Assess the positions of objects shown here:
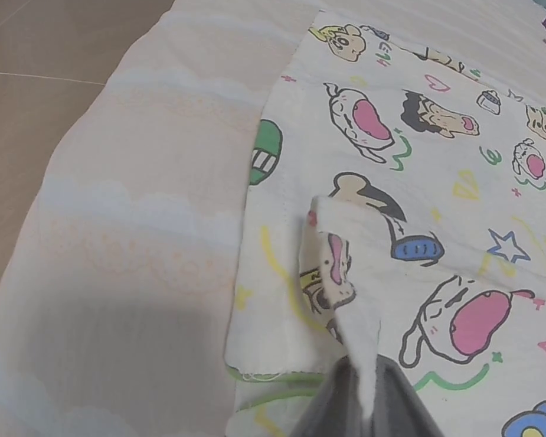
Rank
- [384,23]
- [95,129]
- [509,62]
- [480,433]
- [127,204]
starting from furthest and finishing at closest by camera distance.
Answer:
[509,62]
[384,23]
[95,129]
[127,204]
[480,433]

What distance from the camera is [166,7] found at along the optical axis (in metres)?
0.95

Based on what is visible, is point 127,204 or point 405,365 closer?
point 405,365

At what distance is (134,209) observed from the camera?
0.392ft

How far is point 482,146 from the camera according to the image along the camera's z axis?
0.552 ft

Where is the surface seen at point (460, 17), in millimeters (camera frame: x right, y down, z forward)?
(237, -277, 310)

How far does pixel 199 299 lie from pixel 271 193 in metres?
0.05

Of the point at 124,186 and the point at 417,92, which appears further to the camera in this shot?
the point at 417,92

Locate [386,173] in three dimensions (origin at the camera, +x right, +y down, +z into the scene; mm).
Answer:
(53, -21, 138)

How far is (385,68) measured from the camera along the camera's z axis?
19.3cm

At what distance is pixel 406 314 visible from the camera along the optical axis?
90 millimetres

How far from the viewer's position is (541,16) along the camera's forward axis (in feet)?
1.92

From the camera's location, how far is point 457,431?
3.08 inches

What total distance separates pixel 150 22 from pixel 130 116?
1.00 meters

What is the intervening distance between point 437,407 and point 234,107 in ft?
0.51

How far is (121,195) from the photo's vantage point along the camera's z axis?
0.12 m

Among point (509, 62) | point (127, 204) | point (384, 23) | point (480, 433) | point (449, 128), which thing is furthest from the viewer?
point (509, 62)

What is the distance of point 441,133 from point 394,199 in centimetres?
7.7

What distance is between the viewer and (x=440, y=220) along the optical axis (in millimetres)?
130

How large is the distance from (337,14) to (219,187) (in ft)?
0.67

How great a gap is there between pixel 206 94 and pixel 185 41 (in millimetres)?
59

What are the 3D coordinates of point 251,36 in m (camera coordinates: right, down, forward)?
(-0.020, -0.119, 0.188)
